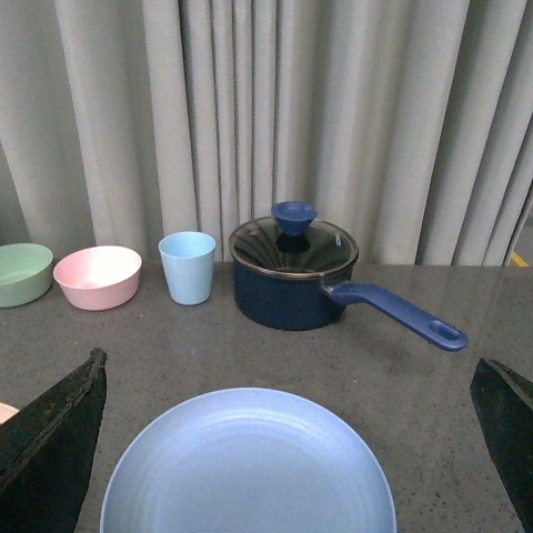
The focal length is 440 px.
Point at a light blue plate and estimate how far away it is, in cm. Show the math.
Pixel: (249, 466)
Endpoints: (119, 460), (376, 460)
Size in pixels = 376 - 119 = 257 px
Actual size ≈ 21.1 cm
Depth = focal length * actual size / size in pixels = 440 * 21.1 / 257 = 36.1 cm
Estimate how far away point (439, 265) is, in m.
0.718
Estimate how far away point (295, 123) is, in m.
0.604
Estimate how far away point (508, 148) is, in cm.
60.1
